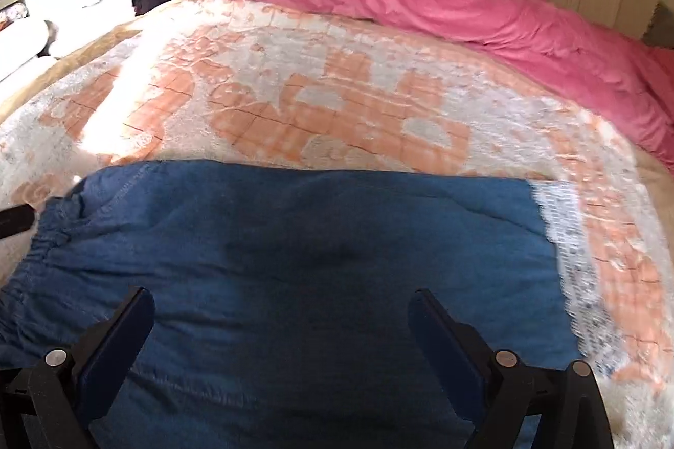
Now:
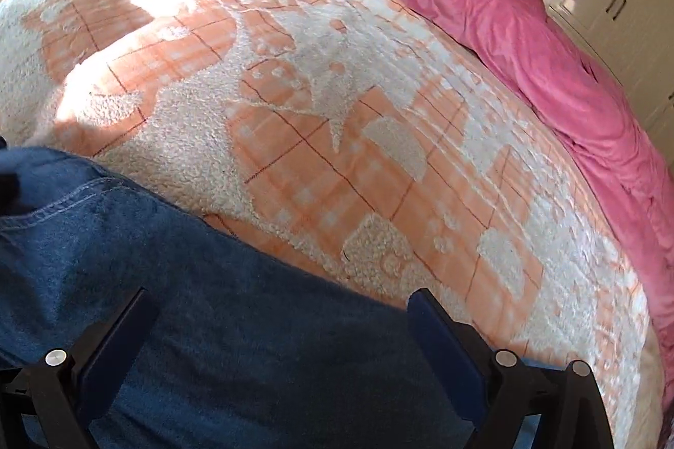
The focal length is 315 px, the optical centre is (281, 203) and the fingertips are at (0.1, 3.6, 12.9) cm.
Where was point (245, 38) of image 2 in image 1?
[200, 79]
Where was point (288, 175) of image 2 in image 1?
[255, 135]
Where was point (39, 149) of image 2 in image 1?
[102, 170]
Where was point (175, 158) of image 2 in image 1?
[188, 148]
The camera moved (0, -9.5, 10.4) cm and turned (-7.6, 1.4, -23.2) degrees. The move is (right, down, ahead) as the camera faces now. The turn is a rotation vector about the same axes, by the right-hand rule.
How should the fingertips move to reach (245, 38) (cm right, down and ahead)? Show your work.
Same point in image 1: (200, 79)
Lens distortion: large, but it has little effect on this depth
With the camera's turn undone = (200, 79) rotated by (7.6, -1.4, 23.2) degrees = (254, 2)
Shift in y = 2 − 38 = -36 px
Pixels from centre = 2 − 203 = -201 px
Depth = (focal length × move down − pixels from centre × move ahead) ÷ shift = (315 × (-9.5) − (-201) × 10.4) ÷ (-36) = (-2992.5 − (-2090.4)) ÷ (-36) = -902.1 ÷ (-36) = 25.1 cm
Right of the camera ≈ -3.2 cm
Down from the camera ≈ -14.7 cm
Offset = (right, down, depth) − fingertips = (-3.2, -14.7, 25.1) − (0.1, 3.6, 12.9) = (-3.3, -18.3, 12.2) cm
If I closed now, would that point be between the fingertips? no
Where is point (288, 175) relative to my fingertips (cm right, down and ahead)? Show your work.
Same point in image 1: (255, 135)
Lens distortion: small
With the camera's turn undone = (255, 135) rotated by (7.6, -1.4, 23.2) degrees = (285, 84)
Shift in y = 84 − 175 = -91 px
Pixels from centre = 84 − 203 = -119 px
Depth = (focal length × move down − pixels from centre × move ahead) ÷ shift = (315 × (-9.5) − (-119) × 10.4) ÷ (-91) = (-2992.5 − (-1237.6)) ÷ (-91) = -1754.9 ÷ (-91) = 19.3 cm
Right of the camera = (x − centre x) × depth ÷ focal length = (288 − 281) × 19.3 ÷ 315 = 0.4 cm
Down from the camera = (y − centre y) × depth ÷ focal length = (175 − 203) × 19.3 ÷ 315 = -1.7 cm
Offset = (right, down, depth) − fingertips = (0.4, -1.7, 19.3) − (0.1, 3.6, 12.9) = (0.3, -5.3, 6.4) cm
If I closed now, would that point be between the fingertips? no
